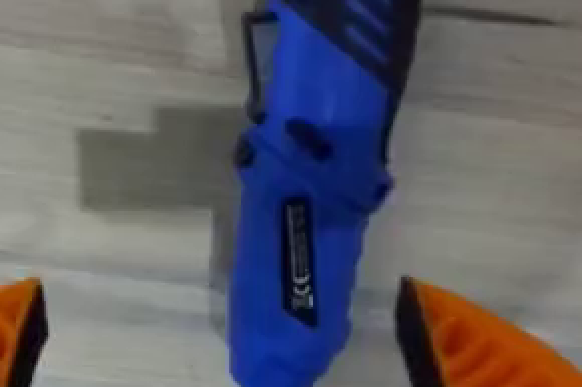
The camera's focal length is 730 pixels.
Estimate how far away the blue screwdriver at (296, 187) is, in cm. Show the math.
Actual size ≈ 5.1 cm
Edge pixels: (240, 182), (386, 196)
Apparent size = √((386 − 240)² + (196 − 182)²) = 147 px
Depth = focal length × actual size / apparent size = 730 × 5.1 / 147 = 25.3 cm
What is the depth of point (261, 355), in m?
0.277
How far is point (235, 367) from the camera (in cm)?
29.0
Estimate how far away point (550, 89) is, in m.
0.271
